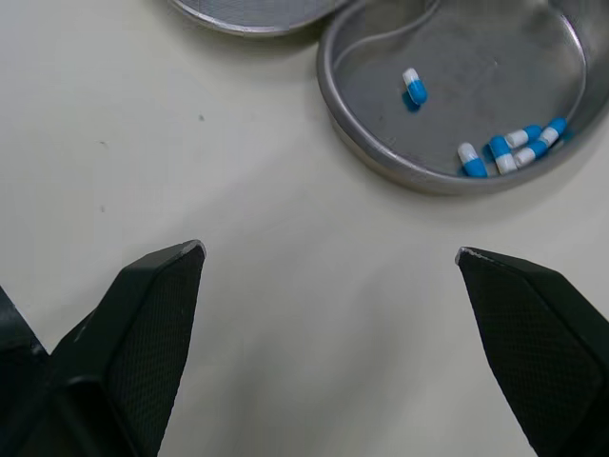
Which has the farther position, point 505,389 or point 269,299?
point 269,299

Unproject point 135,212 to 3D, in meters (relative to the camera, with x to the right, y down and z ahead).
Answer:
(-0.070, -0.007, 0.155)

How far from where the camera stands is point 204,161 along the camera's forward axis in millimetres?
164

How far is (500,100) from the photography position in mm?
194

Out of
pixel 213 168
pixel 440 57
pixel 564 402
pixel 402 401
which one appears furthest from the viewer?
pixel 440 57

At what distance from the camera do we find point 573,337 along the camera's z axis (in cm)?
6.0

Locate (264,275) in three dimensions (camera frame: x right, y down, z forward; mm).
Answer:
(-17, 19, 153)

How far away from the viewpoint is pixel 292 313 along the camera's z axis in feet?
0.49

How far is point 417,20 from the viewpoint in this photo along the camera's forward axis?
0.19m

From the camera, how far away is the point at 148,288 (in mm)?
68

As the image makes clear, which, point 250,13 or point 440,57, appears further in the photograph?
point 440,57

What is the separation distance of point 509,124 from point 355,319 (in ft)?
0.43

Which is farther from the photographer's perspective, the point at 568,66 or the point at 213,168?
the point at 568,66

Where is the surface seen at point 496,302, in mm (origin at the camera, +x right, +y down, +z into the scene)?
(44, 16, 83)

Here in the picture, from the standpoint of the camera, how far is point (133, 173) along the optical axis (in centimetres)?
15.9

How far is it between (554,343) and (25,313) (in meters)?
0.17

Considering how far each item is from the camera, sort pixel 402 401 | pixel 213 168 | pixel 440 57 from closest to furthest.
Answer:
pixel 402 401 < pixel 213 168 < pixel 440 57

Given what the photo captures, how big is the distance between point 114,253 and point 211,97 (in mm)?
82

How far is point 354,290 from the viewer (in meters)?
0.15

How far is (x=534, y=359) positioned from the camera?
0.07 metres

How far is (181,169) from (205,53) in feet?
0.20

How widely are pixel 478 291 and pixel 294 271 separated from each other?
3.11 inches

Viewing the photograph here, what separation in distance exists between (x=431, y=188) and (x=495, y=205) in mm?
41
